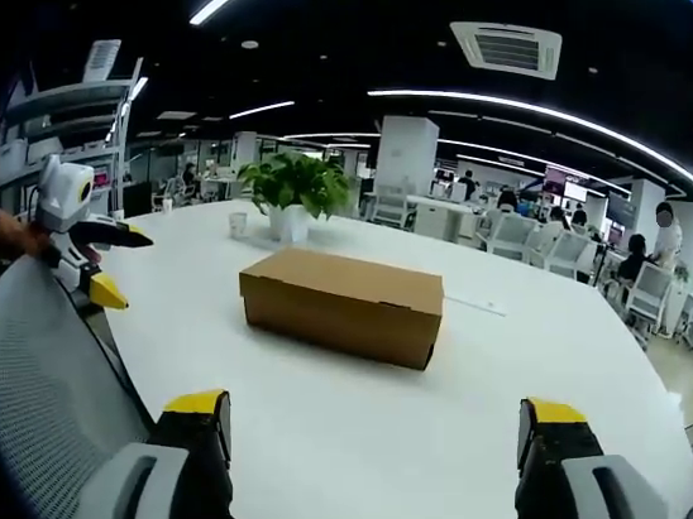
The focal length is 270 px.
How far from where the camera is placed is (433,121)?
5276 millimetres

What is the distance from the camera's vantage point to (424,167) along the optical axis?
5238mm

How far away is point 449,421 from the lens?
0.247 m

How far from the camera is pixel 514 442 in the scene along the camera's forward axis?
0.661 ft

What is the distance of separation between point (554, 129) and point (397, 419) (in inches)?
235.23

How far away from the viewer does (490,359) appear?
1.170 feet

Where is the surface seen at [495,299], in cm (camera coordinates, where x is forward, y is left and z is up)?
(57.8, -36.3, -9.7)

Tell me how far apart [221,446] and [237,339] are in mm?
323

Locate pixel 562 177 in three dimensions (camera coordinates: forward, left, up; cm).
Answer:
(243.5, -266.4, 110.2)

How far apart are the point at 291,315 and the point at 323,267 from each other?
0.098 metres

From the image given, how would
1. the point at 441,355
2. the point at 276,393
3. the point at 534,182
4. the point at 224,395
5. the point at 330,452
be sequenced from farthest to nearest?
the point at 534,182 > the point at 441,355 > the point at 276,393 > the point at 330,452 > the point at 224,395

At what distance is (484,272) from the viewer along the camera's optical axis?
786mm

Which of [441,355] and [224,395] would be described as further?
[441,355]

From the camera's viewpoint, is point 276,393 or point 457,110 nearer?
point 276,393

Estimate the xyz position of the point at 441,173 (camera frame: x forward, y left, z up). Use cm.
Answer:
(576.0, -219.4, 205.2)

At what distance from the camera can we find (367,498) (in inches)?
6.29

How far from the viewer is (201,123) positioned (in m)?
5.365

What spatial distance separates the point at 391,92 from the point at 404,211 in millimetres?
2185

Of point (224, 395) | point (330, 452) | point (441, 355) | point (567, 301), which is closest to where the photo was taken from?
point (224, 395)

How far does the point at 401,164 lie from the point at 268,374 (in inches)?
217.33

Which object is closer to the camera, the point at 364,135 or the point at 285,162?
the point at 285,162

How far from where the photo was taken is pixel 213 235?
2.996 feet

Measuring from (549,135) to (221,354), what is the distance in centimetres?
625.4
